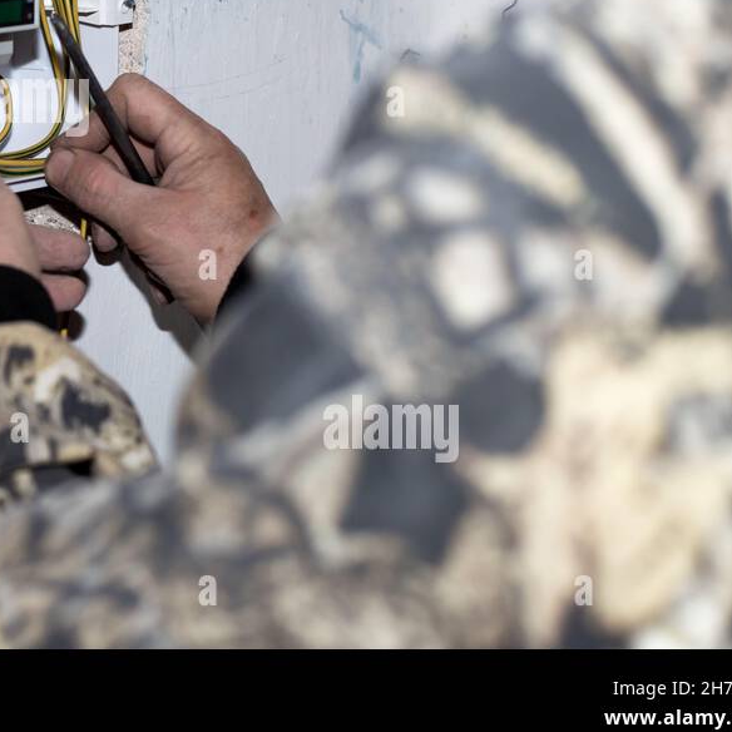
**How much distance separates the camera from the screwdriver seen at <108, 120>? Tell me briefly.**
Measured from the camera, the screwdriver seen at <108, 120> is 1.30 metres away.

